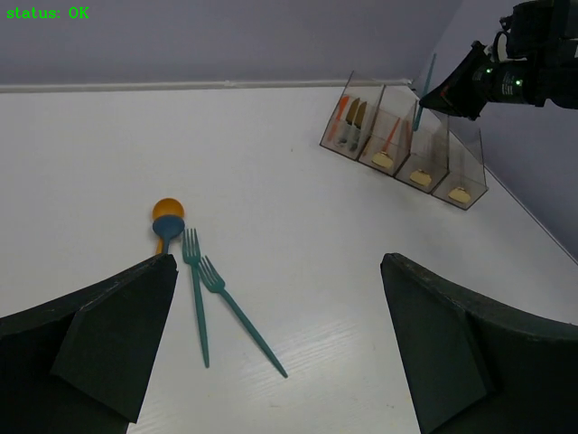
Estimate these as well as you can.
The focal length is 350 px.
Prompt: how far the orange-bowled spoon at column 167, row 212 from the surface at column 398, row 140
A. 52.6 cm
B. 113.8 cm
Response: A

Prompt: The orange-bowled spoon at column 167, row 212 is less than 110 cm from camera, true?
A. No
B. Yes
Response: B

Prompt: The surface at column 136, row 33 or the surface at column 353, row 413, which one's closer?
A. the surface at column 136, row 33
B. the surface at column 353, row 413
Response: B

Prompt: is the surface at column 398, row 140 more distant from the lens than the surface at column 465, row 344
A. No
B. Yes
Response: B

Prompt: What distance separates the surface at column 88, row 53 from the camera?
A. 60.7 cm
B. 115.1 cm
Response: A

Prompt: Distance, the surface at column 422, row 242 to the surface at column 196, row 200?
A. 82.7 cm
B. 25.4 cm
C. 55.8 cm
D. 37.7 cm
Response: D

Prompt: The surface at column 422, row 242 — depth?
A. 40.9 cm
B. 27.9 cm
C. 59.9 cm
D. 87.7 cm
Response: C

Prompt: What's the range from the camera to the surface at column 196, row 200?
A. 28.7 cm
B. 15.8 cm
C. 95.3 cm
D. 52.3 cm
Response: D

